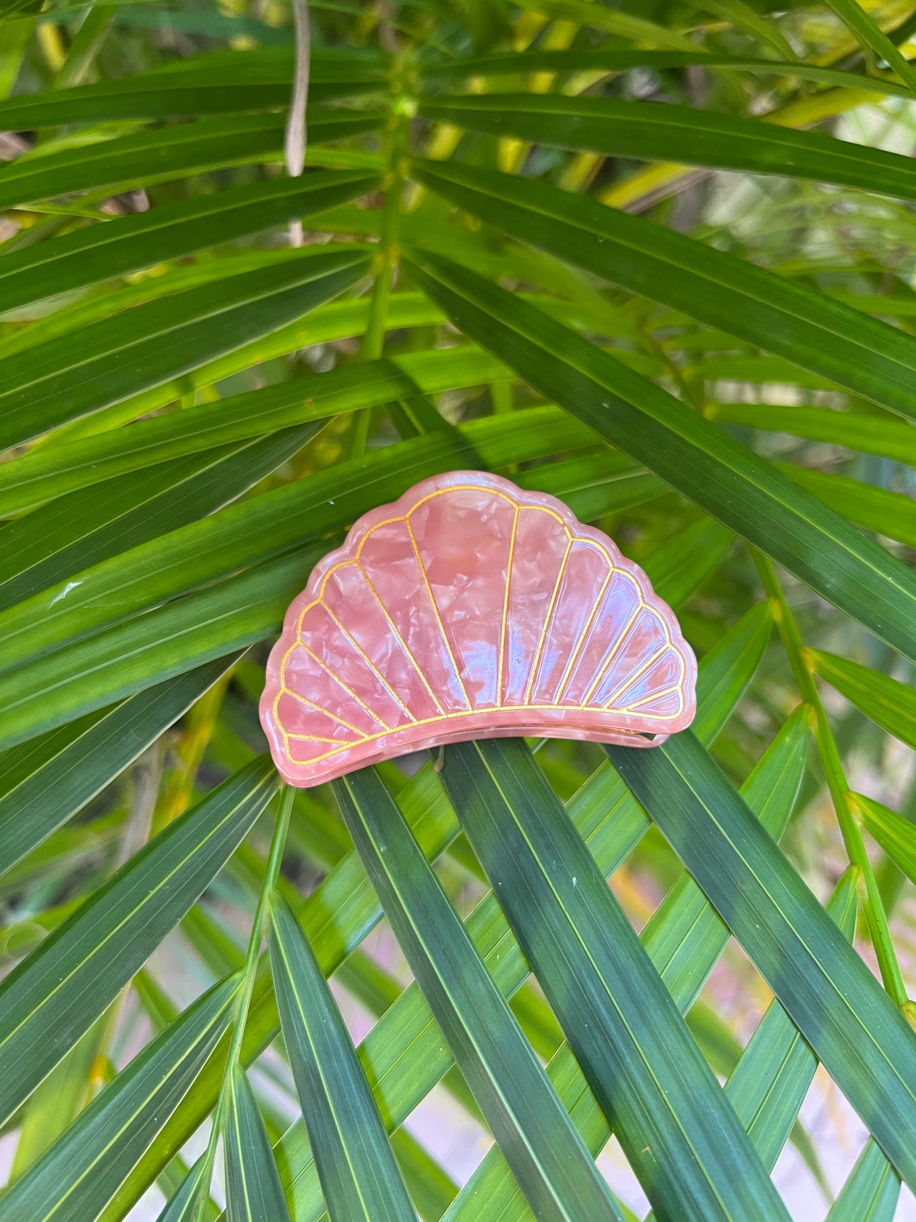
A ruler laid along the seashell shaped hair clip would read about 90 mm.
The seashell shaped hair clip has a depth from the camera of 191 mm.
